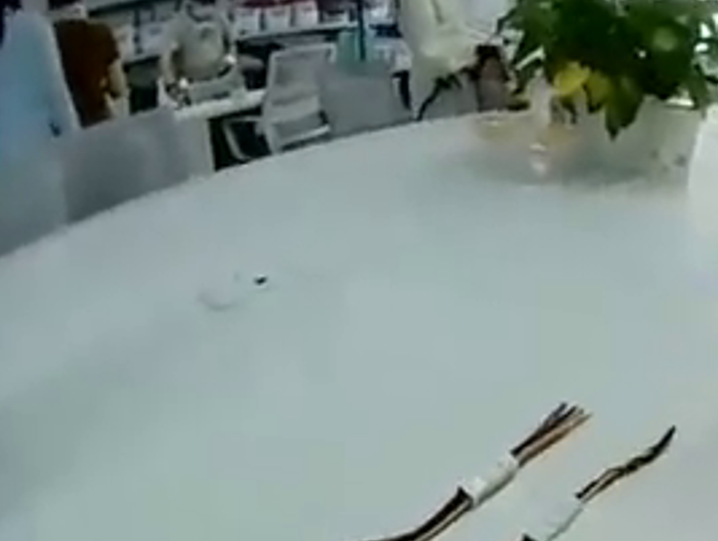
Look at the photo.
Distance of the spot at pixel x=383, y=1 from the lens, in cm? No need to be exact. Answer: Roughly 501cm from the viewpoint.
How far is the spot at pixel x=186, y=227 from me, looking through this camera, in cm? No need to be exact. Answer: 77cm or so.
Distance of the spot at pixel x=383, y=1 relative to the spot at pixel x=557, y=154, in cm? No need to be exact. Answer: Around 485cm.
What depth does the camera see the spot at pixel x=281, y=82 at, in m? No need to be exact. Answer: About 3.05m.
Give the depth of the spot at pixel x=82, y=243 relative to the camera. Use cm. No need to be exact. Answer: 82cm from the camera.
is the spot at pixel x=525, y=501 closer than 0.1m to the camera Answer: no
